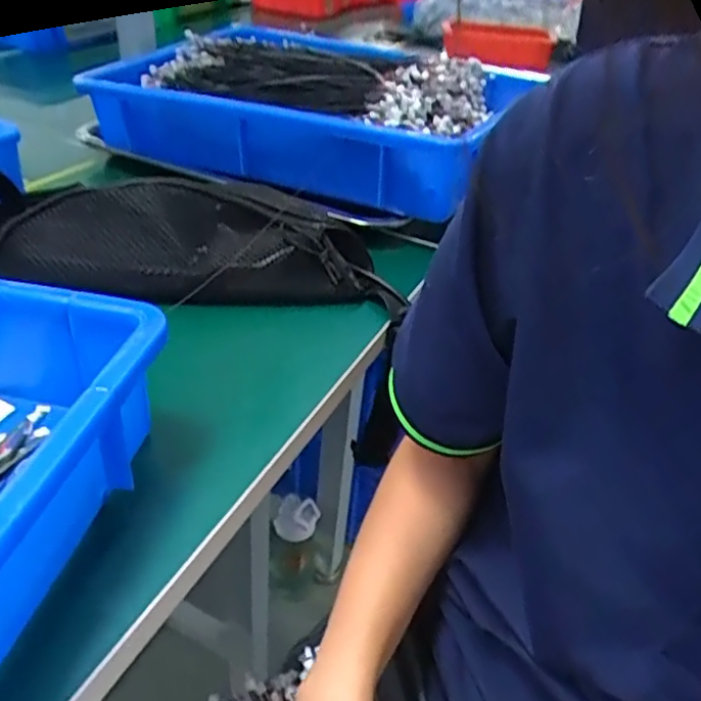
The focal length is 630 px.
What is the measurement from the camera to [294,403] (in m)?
0.542

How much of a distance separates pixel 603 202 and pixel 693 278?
49 millimetres

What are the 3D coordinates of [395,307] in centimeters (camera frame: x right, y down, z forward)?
(3.4, -3.3, 47.7)

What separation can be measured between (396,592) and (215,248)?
269mm

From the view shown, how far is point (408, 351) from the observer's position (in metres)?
0.373

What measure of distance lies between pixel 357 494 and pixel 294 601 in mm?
222

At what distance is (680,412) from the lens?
0.248 m

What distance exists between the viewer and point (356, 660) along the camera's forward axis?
34.2 centimetres

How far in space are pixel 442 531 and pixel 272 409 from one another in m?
0.195

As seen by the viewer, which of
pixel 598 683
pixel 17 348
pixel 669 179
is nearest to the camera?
pixel 669 179

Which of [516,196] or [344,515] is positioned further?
[344,515]

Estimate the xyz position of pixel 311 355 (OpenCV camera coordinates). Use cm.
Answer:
(-3.2, 0.4, 51.2)

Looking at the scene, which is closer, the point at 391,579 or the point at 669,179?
the point at 669,179

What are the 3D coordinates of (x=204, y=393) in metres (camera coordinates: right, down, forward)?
(-0.114, 0.034, 0.496)

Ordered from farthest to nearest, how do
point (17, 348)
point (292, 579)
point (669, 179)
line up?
point (292, 579)
point (17, 348)
point (669, 179)

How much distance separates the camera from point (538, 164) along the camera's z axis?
10.60 inches

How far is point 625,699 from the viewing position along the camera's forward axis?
30.7 centimetres

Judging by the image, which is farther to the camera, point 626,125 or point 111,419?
point 111,419

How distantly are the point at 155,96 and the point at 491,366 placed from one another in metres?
0.486

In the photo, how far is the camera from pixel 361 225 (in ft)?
1.725

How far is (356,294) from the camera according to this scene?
484 millimetres

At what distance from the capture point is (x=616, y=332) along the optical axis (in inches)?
10.24

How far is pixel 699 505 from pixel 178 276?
1.144 feet
